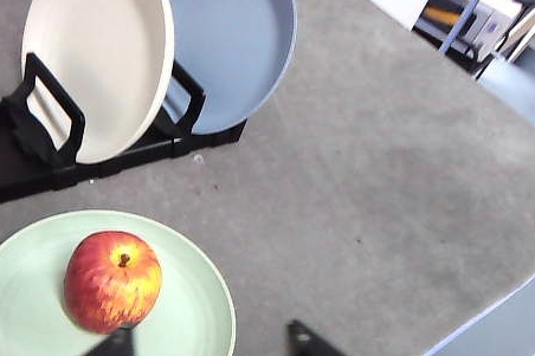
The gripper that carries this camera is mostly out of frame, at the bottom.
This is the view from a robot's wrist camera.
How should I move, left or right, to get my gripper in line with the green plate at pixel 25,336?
Left
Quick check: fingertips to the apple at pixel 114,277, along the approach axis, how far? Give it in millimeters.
Approx. 231 millimeters
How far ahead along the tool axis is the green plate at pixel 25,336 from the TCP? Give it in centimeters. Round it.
Approx. 23 centimeters
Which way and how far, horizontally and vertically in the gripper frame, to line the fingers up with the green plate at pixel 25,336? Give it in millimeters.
Left: 138 millimeters and down: 141 millimeters
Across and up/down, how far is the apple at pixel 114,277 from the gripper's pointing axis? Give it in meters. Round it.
Left: 0.07 meters and down: 0.09 meters
